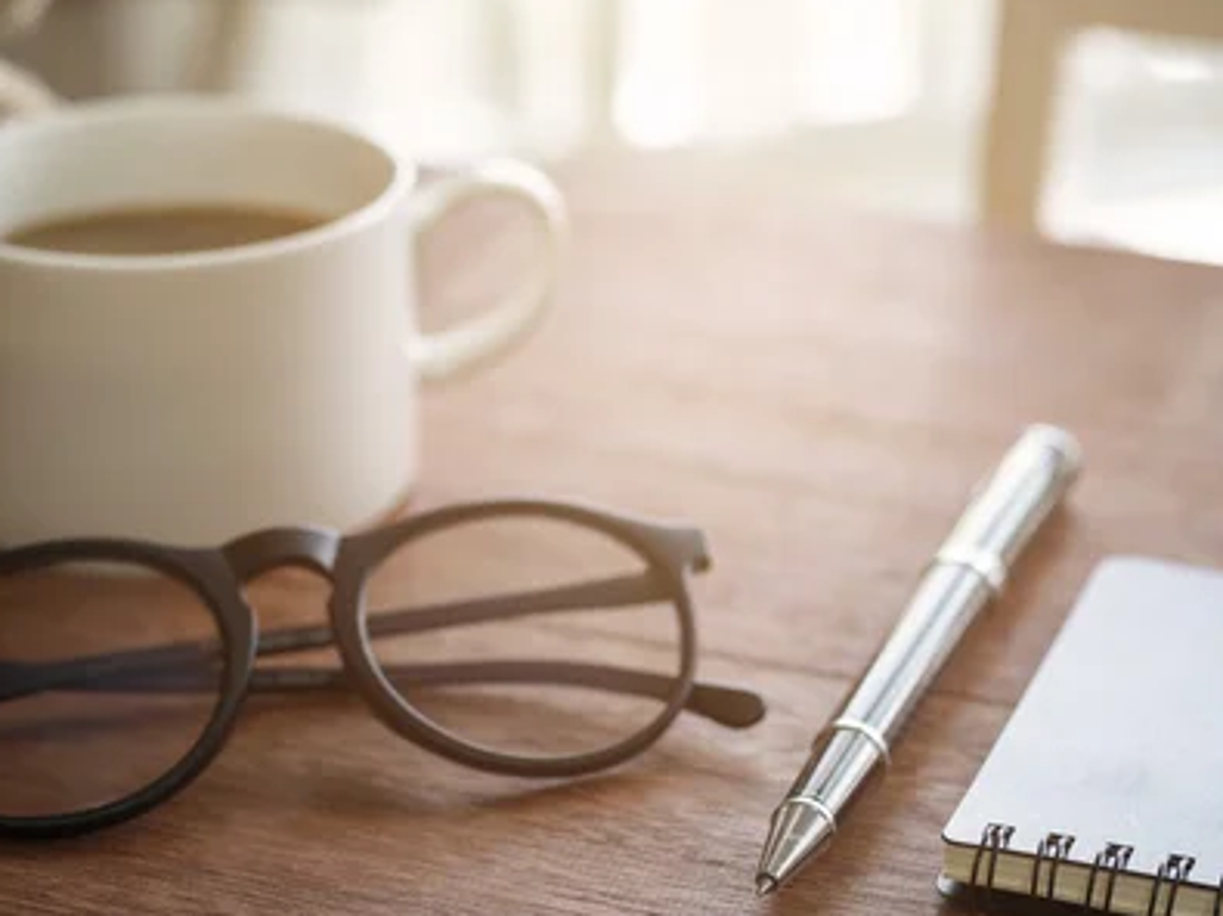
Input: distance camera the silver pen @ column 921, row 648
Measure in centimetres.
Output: 58.6 cm, roughly.
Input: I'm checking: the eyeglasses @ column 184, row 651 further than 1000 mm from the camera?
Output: No.
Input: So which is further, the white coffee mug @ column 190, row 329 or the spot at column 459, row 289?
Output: Farther: the spot at column 459, row 289
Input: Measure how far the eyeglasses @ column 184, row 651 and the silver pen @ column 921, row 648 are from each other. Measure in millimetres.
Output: About 119 mm, straight-line.
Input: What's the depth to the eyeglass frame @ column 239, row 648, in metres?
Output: 0.568 m.
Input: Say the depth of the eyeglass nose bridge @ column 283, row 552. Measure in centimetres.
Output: It's about 57.5 cm away.
